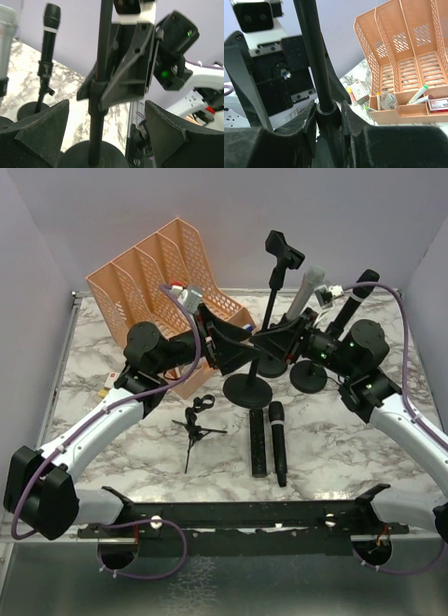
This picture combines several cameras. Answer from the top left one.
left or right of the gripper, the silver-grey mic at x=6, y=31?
left

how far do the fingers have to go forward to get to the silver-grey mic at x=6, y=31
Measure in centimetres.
around 18.5 cm

